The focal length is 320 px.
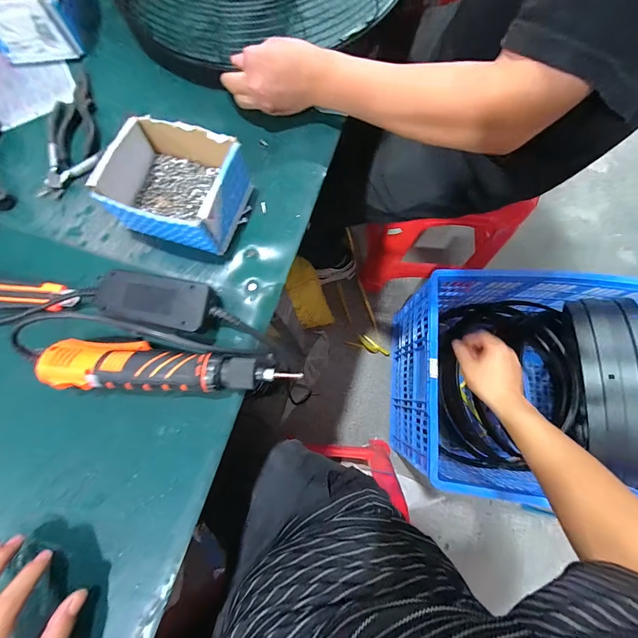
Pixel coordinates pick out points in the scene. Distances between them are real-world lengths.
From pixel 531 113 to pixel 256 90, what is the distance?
296 mm

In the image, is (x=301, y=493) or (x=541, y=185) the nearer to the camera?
(x=301, y=493)

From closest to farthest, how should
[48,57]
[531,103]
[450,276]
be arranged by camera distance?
[531,103], [48,57], [450,276]

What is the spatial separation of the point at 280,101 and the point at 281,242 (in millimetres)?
173

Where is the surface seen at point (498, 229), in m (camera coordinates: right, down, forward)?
(0.418, -0.208, 0.744)

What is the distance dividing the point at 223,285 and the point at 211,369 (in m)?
0.104

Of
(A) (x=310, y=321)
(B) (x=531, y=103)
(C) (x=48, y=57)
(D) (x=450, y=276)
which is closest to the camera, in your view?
(B) (x=531, y=103)

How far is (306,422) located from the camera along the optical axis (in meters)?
1.050

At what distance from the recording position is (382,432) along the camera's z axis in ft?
3.397

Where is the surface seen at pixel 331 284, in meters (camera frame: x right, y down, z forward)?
(0.045, -0.117, 1.098)

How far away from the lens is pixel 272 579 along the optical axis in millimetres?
353

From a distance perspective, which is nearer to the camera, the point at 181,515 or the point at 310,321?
the point at 181,515

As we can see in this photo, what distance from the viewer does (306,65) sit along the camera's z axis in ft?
1.176

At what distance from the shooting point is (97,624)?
31.0cm

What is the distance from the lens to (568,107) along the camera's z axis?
0.305 m

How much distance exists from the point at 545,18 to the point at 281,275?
323mm

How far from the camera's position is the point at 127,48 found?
1.484 feet

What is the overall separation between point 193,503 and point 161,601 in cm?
9.2

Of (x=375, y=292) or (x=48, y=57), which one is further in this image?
(x=375, y=292)

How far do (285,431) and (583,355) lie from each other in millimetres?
808

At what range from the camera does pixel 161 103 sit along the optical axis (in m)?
0.439

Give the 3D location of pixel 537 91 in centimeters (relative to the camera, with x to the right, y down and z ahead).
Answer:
(19.7, -20.5, 28.9)

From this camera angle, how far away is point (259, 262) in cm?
38.1
